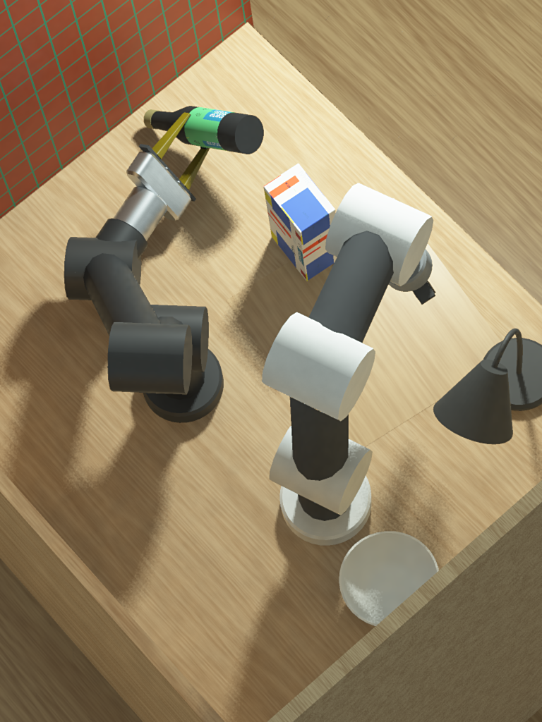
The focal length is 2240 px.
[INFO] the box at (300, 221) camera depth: 3.3 m
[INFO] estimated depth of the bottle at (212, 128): 3.4 m
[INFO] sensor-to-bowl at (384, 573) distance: 3.3 m
